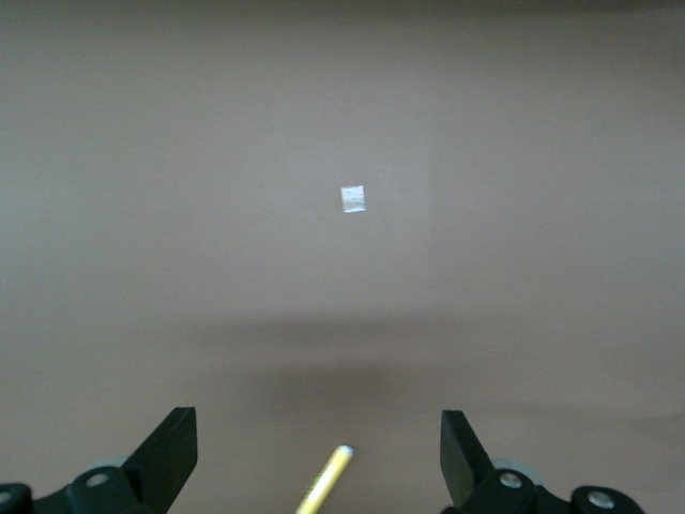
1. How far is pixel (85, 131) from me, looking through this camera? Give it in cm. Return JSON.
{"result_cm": 47.9}
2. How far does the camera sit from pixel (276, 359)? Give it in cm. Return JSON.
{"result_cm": 49.1}
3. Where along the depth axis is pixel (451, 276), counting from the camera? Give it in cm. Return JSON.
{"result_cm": 48.8}
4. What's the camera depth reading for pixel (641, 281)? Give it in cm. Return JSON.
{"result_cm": 48.8}
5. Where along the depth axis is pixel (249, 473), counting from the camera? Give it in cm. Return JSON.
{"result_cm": 49.6}
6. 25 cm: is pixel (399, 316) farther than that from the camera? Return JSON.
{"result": true}
